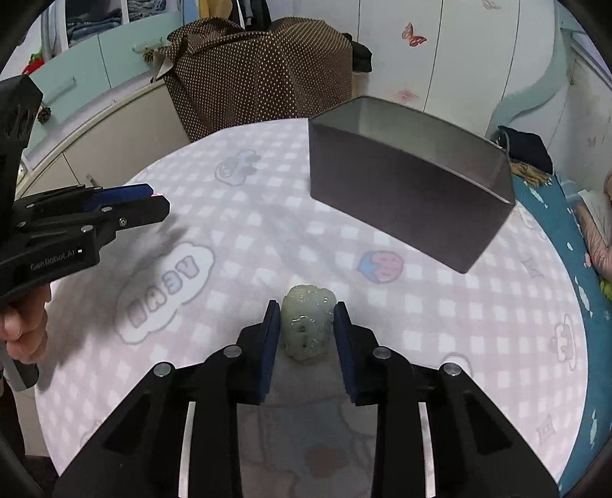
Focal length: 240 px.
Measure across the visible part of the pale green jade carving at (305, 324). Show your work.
True span ≈ 4.3 cm
Opposite edges: (300, 363), (312, 284)
Span in the image = √((312 - 300)² + (363 - 284)²) = 80 px
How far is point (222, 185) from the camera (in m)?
0.213
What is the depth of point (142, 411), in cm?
4.4
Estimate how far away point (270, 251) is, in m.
0.162
